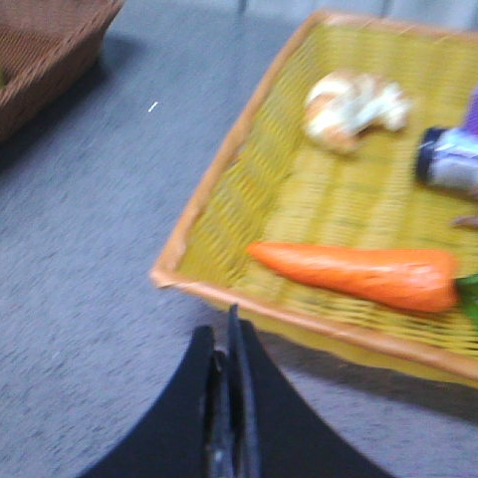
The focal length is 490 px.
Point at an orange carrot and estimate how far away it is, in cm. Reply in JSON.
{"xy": [414, 279], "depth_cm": 31.8}
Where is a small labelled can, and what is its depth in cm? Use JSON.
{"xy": [456, 159], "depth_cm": 40.2}
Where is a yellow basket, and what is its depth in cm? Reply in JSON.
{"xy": [271, 186], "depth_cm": 42.8}
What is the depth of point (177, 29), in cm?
68.0
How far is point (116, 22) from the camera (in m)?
0.69
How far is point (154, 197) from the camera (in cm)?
44.5
